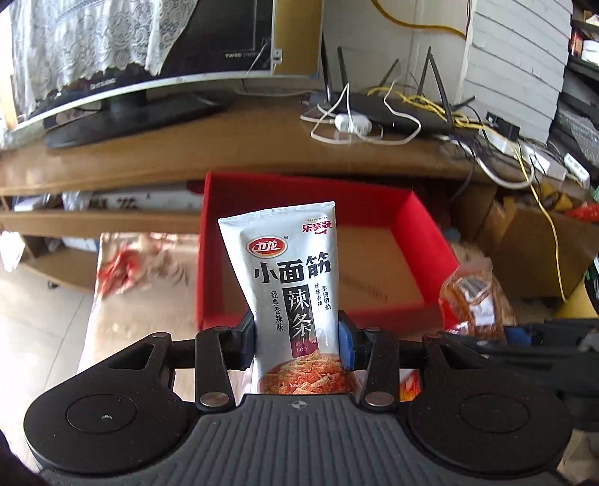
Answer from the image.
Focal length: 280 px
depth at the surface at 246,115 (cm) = 47.9
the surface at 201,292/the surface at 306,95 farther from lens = surface at 306,95
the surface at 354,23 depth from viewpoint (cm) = 50.9
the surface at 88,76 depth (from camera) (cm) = 38.7
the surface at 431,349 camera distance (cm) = 8.0
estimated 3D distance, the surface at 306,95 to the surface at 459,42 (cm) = 44.9
